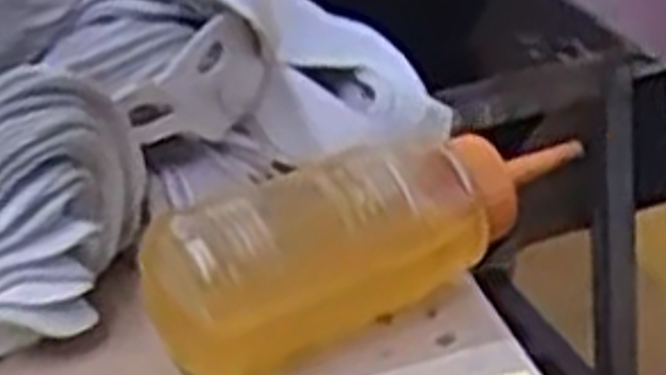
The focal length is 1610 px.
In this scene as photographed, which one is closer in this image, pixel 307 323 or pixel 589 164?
pixel 307 323

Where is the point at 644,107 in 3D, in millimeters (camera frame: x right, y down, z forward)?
(251, -64, 1296)

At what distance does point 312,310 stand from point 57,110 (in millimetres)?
94

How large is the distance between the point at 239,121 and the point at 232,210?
0.07m

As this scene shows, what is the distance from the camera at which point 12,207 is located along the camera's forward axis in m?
0.47

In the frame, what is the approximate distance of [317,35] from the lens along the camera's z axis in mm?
551

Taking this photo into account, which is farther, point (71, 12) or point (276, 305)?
point (71, 12)

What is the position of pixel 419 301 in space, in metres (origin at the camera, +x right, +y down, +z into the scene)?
(0.026, 0.034, 0.490)

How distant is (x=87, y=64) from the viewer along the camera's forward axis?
50.0cm

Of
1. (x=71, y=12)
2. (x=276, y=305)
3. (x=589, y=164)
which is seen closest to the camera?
(x=276, y=305)

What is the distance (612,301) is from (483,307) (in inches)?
35.46

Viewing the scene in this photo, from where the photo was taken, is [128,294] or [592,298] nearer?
[128,294]

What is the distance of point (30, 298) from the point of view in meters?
0.48

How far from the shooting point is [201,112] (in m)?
0.53

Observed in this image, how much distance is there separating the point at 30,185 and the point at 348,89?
0.425 ft

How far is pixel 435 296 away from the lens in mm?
491

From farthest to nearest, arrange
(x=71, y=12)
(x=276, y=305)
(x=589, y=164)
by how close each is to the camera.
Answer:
(x=589, y=164) > (x=71, y=12) > (x=276, y=305)

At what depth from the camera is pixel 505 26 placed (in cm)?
122.7

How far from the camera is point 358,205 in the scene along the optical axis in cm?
47.7

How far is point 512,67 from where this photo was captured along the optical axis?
1228 mm

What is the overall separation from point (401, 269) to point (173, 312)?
6.9 centimetres

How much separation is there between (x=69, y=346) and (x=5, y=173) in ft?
0.19

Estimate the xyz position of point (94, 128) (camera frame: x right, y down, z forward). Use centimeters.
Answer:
(-7.1, -1.8, 47.8)
